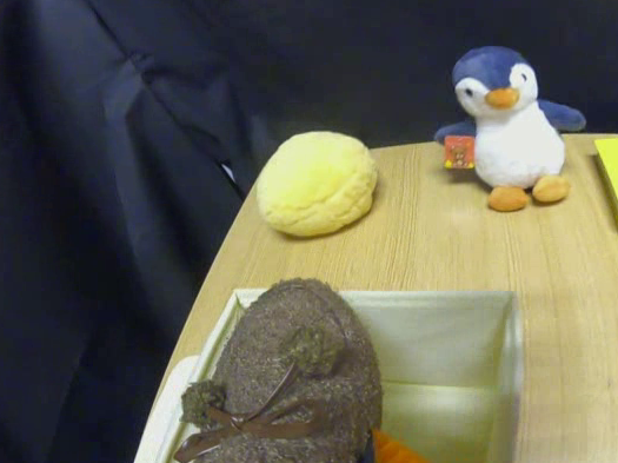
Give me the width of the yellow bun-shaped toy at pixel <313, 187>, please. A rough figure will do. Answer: 6 inches, roughly.
